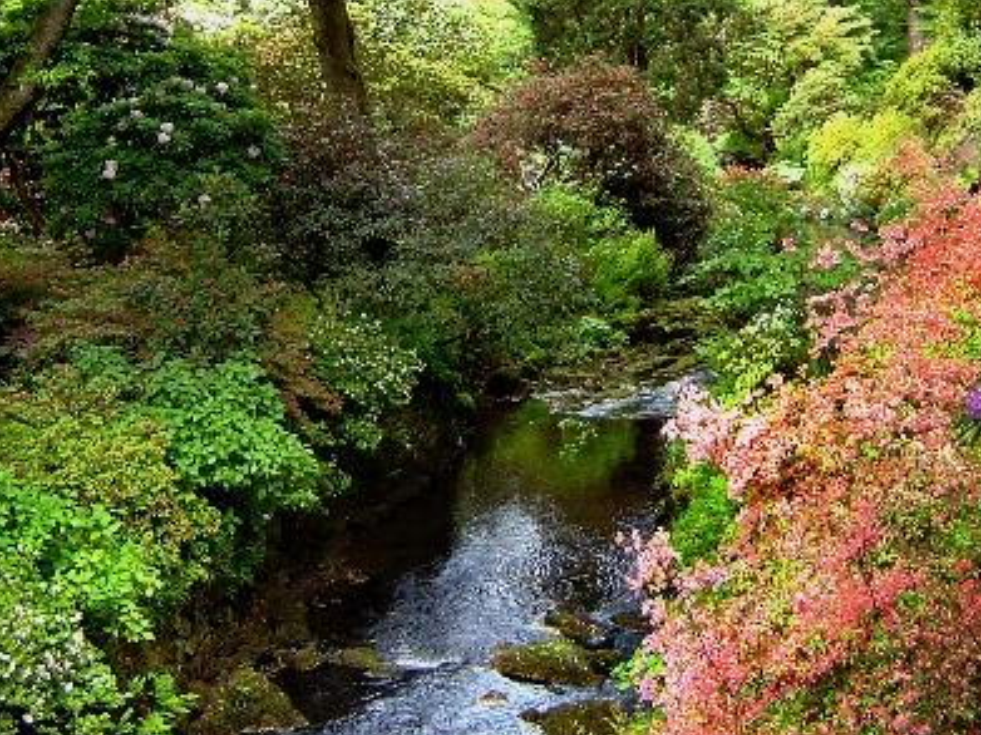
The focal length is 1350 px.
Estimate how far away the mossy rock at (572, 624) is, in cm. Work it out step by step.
Opposite edges: (554, 610), (603, 644)
True span ≈ 34.3 cm
Apparent span = √((603 - 554)² + (644 - 610)²) = 60 px
Distance from the camera = focal length · true span / apparent span = 1350 · 34.3 / 60 = 771.7 cm
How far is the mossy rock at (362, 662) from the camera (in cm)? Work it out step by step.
Opposite edges: (329, 650), (396, 674)
True span ≈ 38.1 cm
Apparent span = √((396 - 329)² + (674 - 650)²) = 71 px
Distance from the camera = focal length · true span / apparent span = 1350 · 38.1 / 71 = 724.4 cm
